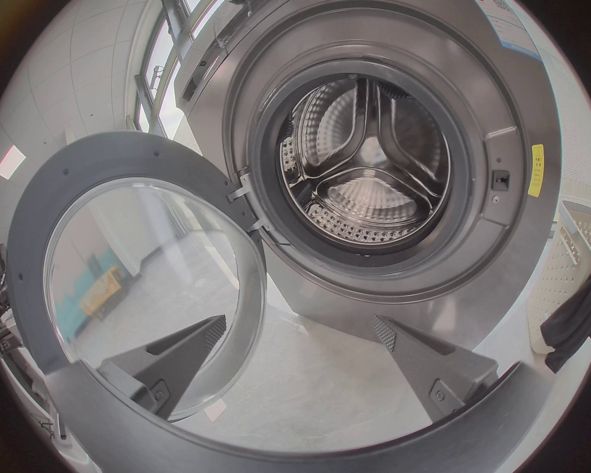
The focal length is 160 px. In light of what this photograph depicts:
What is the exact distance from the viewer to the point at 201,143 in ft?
0.96

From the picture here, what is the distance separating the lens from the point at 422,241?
19.6cm

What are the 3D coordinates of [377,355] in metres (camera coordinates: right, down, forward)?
(0.235, 0.339, 0.362)

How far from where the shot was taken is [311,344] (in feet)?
1.54

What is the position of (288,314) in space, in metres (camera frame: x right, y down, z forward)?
(-0.029, 0.315, 0.611)

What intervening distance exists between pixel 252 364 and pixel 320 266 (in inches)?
18.20

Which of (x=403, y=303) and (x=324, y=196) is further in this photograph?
(x=324, y=196)

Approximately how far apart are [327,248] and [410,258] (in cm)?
16.1

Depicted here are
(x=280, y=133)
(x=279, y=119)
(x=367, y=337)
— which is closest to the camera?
(x=279, y=119)

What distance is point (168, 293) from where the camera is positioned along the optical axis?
3.607 ft

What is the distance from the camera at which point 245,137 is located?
22.9cm

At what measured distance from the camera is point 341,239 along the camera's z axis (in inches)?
13.37

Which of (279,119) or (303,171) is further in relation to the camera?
(303,171)

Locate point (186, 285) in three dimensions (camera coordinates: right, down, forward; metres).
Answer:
(-0.876, 0.391, 1.097)

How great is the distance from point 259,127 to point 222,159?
0.13m

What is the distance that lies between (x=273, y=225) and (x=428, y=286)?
0.972 feet

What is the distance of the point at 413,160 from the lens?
329mm

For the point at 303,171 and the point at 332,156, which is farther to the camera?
the point at 303,171

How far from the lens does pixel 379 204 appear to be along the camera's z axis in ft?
1.45

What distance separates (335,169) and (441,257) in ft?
1.32

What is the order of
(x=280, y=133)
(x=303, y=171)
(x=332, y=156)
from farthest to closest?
(x=303, y=171)
(x=332, y=156)
(x=280, y=133)

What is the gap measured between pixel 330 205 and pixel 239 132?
385 mm

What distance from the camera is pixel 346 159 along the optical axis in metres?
0.44
